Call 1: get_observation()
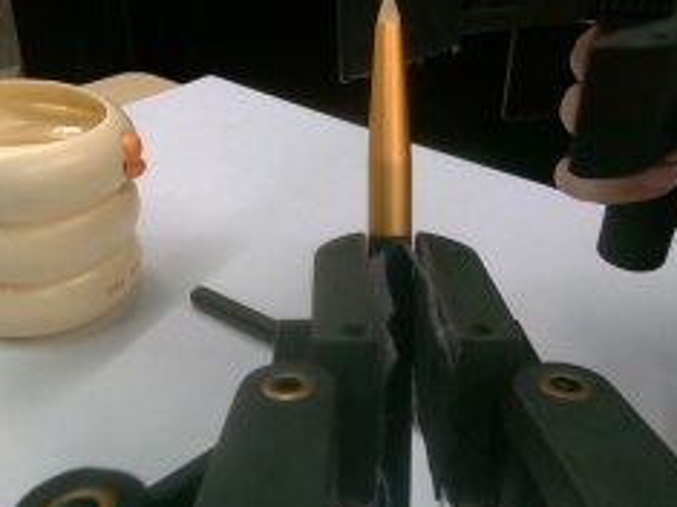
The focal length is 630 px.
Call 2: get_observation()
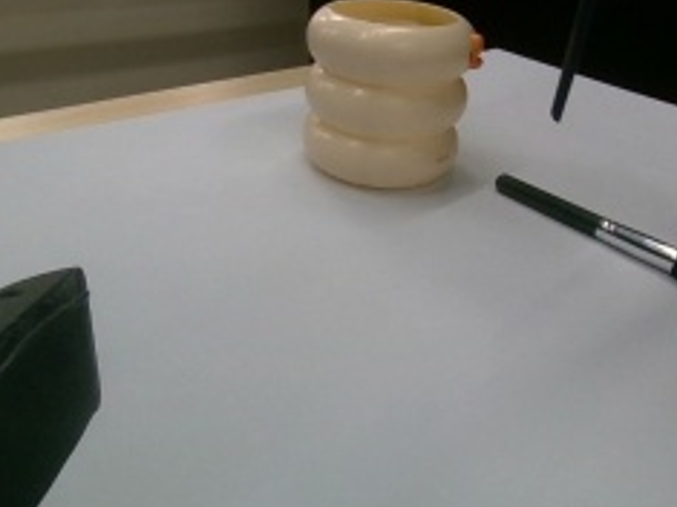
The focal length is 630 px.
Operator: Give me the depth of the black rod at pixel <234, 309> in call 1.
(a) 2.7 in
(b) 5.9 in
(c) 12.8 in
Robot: (c)
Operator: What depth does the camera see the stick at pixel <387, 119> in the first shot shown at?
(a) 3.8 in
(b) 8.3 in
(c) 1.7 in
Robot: (a)
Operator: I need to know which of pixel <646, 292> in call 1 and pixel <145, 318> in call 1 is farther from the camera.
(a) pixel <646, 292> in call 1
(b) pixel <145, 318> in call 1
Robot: (a)
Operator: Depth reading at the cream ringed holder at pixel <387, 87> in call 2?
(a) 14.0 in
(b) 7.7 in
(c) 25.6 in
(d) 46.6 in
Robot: (a)
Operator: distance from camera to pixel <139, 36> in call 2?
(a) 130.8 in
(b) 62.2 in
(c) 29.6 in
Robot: (b)
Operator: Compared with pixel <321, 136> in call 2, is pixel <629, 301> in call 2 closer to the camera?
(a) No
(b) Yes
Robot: (b)
